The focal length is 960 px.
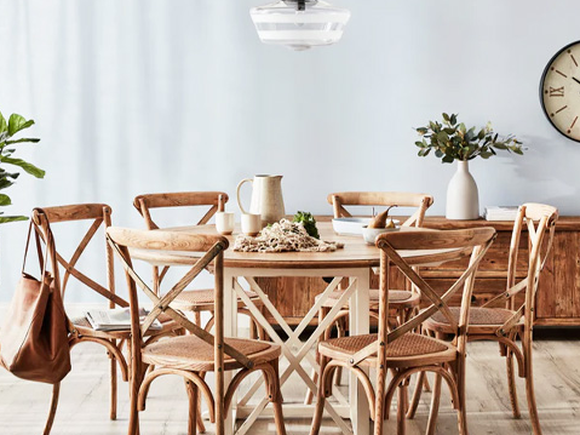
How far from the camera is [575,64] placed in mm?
5068

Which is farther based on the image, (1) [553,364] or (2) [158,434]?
(1) [553,364]

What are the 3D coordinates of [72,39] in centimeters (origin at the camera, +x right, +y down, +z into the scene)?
(-116, -95, 514)

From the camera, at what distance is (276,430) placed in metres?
3.17

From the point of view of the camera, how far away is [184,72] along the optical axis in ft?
16.9

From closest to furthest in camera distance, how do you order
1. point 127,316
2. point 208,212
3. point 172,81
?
point 127,316, point 208,212, point 172,81

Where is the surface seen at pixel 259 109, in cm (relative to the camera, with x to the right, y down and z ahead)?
(-16, -58, 516)

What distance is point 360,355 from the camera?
282 centimetres

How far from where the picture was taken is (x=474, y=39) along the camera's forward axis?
16.7ft

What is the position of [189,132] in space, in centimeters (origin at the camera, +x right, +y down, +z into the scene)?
(-54, -45, 517)

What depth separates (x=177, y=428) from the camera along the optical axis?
3439 mm

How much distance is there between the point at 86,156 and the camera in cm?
519

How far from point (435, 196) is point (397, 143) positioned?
35 centimetres

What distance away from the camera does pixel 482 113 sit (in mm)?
5137

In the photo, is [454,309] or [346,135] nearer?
[454,309]

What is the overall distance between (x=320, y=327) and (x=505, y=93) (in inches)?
97.5

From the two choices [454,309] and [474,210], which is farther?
[474,210]

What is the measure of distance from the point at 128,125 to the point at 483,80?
1912 mm

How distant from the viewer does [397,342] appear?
2946 mm

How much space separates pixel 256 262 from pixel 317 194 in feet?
7.91

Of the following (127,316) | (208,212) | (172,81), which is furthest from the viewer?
(172,81)

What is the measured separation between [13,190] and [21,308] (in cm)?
240

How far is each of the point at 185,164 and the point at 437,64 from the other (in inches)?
57.0
